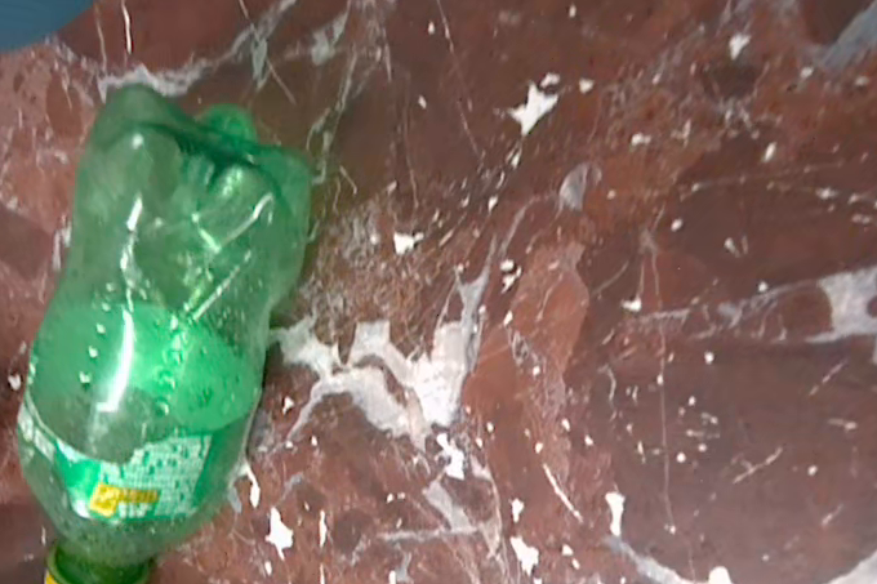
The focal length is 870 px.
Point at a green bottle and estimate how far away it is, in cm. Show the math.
Location: (161, 328)
Edges: (35, 337), (261, 395)
Apparent span = √((261 - 35)² + (395 - 337)²) = 233 px
True span ≈ 6.0 cm
Distance = focal length × true span / apparent span = 870 × 6.0 / 233 = 22.4 cm
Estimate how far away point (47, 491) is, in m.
0.24
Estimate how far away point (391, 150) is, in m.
0.25
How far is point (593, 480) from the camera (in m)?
0.23
